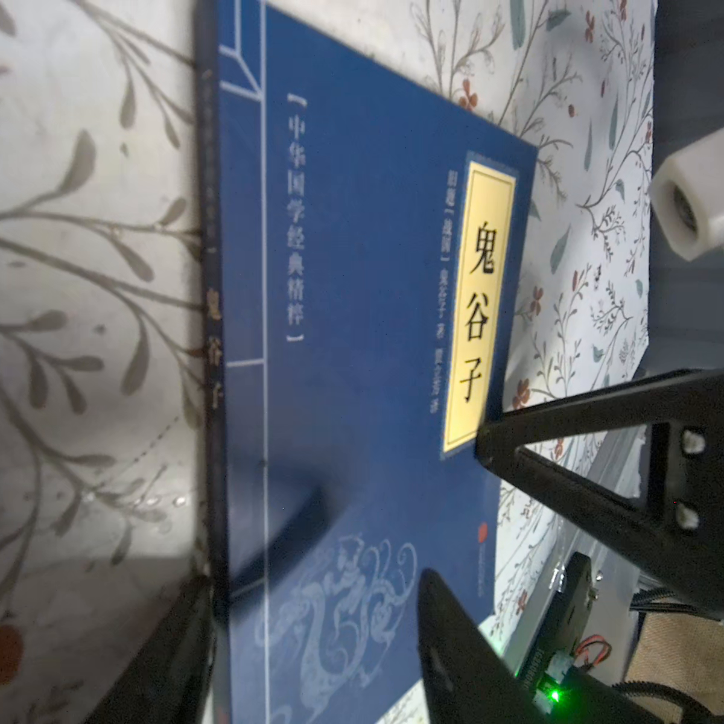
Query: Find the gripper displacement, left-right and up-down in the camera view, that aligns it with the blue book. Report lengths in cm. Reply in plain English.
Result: To center the blue book on the tool axis, the gripper moves 1.4 centimetres right and 7.8 centimetres up.
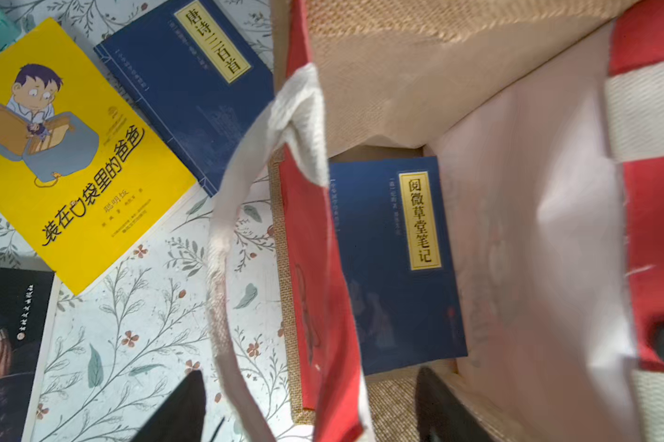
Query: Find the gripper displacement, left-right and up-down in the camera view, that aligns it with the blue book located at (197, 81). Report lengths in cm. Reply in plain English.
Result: To center the blue book located at (197, 81) on the tool axis, the gripper moves 11.4 centimetres left and 4.9 centimetres up.
